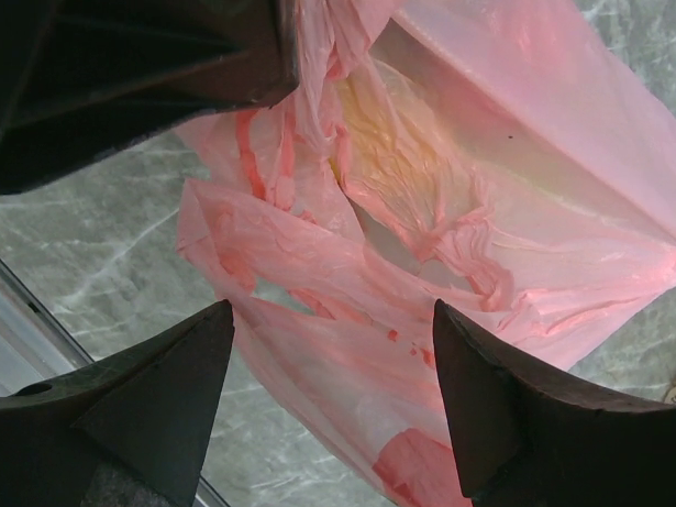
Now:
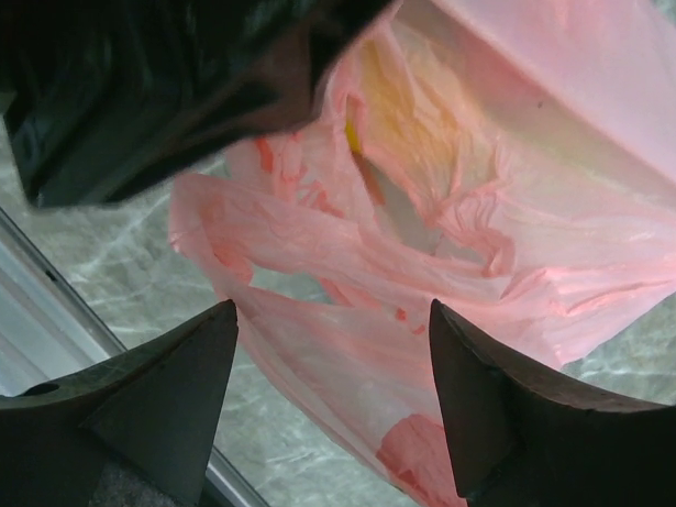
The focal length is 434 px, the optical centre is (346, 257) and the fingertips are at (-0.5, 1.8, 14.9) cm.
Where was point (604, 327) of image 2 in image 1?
[580, 344]
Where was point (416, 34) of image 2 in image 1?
[392, 70]
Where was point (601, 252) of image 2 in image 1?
[576, 273]
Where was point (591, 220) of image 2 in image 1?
[567, 244]
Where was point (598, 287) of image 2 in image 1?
[574, 307]
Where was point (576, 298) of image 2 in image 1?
[554, 318]
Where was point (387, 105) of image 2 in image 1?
[366, 142]
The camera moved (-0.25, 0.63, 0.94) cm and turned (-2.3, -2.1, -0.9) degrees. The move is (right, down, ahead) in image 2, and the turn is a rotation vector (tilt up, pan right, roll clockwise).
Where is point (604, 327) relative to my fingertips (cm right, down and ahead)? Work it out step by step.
Match in image 1: (580, 344)
Lens distortion: small
Corrected for the turn = (580, 344) rotated by (2.3, 2.1, 0.9) degrees = (598, 331)
Disparity in x = 598 − 604 = -6 px, too small to triangulate
Estimated depth ≈ 23.2 cm
Right of the camera ≈ 14.0 cm
Down from the camera ≈ 3.8 cm
From the fingertips = (right, down, depth) − fingertips = (14.0, 3.8, 23.2) − (-0.5, 1.8, 14.9) = (14.5, 2.0, 8.3) cm
Between the fingers? no
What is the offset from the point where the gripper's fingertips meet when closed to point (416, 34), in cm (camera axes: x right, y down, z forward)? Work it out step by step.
Match in image 1: (392, 70)
Lens distortion: too large to triangulate
Estimated depth ≈ 22.4 cm
Right of the camera = (x − centre x) × depth / focal length = (416 − 346) × 22.4 / 434 = 3.6 cm
Down from the camera = (y − centre y) × depth / focal length = (34 − 257) × 22.4 / 434 = -11.5 cm
From the fingertips = (right, down, depth) − fingertips = (3.6, -11.5, 22.4) − (-0.5, 1.8, 14.9) = (4.1, -13.3, 7.5) cm
Between the fingers? no
